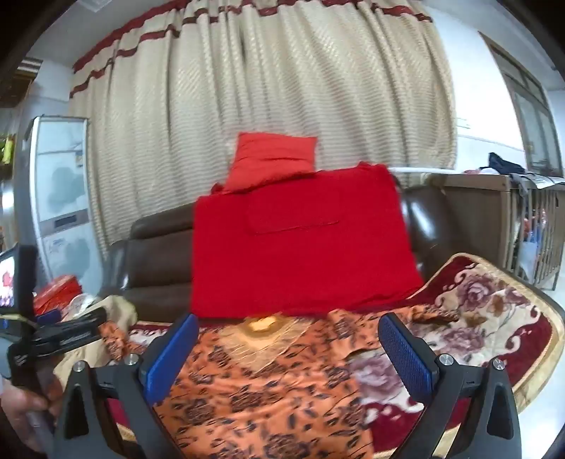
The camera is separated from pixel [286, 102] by 87.1 centimeters.
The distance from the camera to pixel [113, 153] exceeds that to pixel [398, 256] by 13.7 centimeters.
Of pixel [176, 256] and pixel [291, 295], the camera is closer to pixel [291, 295].
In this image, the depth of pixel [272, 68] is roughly 79.5 centimeters.
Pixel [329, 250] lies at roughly 79.6 centimeters from the camera.
